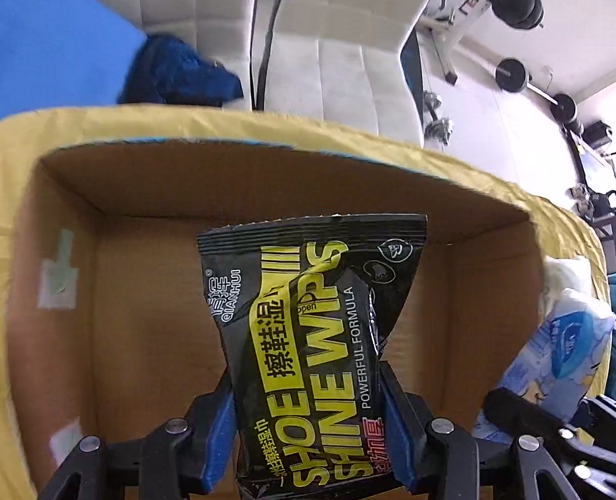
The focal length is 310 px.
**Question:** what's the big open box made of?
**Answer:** It looks like brown corrugated cardboard.

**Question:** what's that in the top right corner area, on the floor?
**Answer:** It's gym weight equipment, with bars and black weights.

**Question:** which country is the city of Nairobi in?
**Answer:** Kenya

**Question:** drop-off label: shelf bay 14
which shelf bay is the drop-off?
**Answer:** The drop-off is shelf bay 14.

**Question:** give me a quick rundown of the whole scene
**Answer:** A black gripper with blue pads is holding a black and yellow packet of shoe shine wipes over an open box on a yellow cloth. Another packet, white and blue, sits at the right. Behind are light-coloured seats, something blue at the upper left, and dumbbells or barbells on the floor at the upper right.

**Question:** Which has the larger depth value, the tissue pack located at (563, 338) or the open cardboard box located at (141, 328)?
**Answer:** The open cardboard box.

